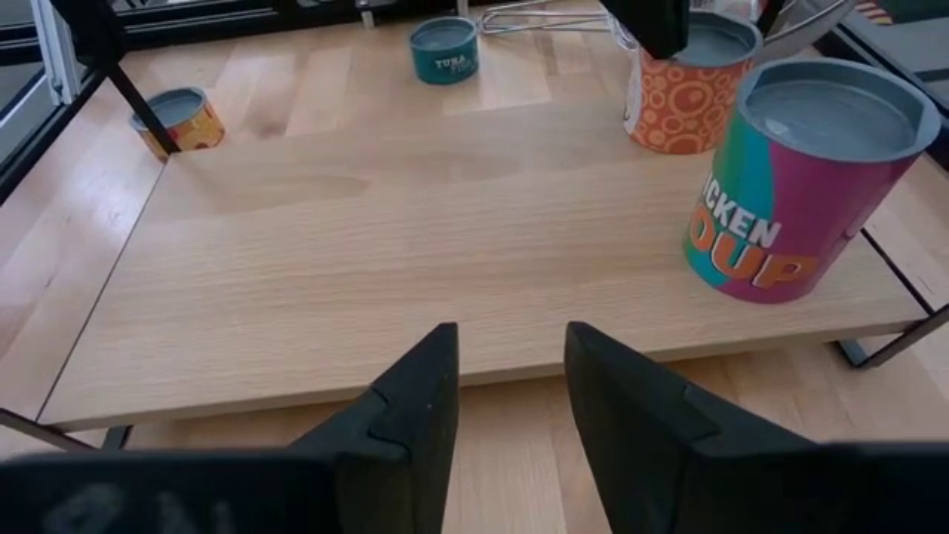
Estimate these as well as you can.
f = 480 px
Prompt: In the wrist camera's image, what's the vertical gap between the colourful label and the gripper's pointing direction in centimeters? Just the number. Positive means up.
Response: 2.6

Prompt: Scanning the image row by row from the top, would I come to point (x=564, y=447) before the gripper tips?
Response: no

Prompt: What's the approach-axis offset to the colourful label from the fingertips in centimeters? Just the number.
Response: 7.7

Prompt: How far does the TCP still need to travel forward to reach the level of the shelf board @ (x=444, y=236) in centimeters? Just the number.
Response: 16.3

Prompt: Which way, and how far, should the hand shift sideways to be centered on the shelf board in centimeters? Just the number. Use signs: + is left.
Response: 2.8

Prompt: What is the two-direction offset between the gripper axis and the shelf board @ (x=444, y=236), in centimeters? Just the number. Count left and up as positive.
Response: (2.8, -2.2)

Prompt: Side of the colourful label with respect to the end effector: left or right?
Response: right

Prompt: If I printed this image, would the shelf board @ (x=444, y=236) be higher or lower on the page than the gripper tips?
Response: higher

